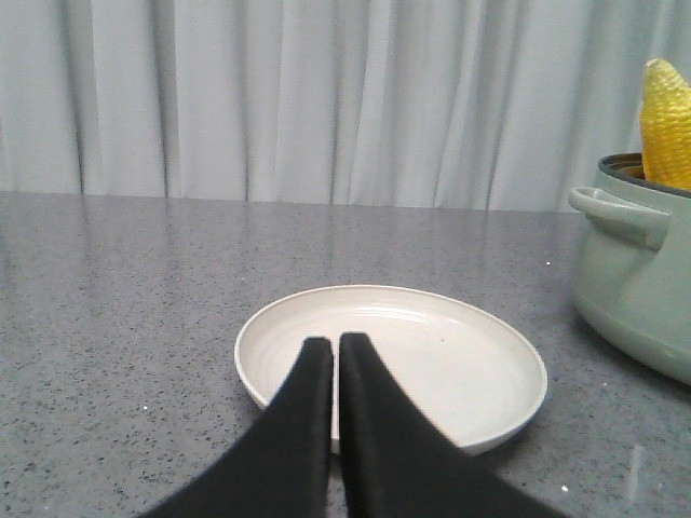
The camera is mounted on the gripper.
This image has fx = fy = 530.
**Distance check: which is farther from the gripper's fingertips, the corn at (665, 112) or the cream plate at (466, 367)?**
the corn

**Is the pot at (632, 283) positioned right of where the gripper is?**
yes

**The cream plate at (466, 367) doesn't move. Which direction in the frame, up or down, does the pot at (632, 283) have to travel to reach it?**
down

